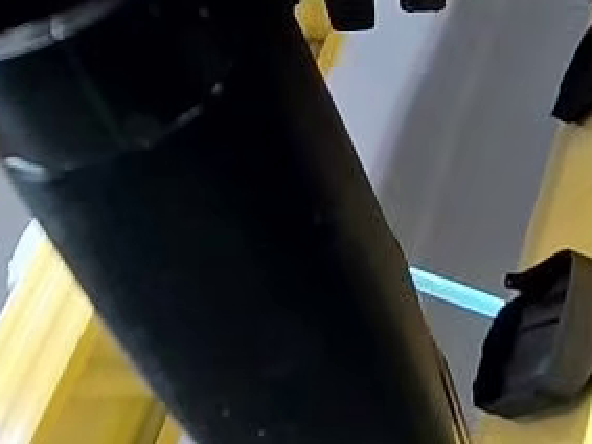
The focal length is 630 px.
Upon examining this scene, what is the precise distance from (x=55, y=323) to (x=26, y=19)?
37.3 cm

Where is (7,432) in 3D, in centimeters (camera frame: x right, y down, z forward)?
(-16.0, 11.7, 38.3)

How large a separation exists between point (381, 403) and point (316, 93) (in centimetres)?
3.6

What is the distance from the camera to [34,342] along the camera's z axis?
0.394 m

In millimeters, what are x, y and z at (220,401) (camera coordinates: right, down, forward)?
(-8, 19, 70)

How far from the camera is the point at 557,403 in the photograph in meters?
0.489

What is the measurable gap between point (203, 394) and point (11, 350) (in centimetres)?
36.2

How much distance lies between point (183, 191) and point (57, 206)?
1.1cm

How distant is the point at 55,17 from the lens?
5.0cm

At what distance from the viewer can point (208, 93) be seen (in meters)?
0.053

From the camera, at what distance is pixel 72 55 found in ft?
0.165

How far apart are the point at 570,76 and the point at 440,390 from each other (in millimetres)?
747

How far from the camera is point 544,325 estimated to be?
0.553 m

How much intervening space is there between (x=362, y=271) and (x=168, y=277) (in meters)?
0.019

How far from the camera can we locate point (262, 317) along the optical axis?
0.064m

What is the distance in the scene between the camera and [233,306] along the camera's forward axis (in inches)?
2.49

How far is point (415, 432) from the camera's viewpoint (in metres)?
0.077

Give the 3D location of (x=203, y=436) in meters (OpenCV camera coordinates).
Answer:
(-0.010, 0.025, 0.076)
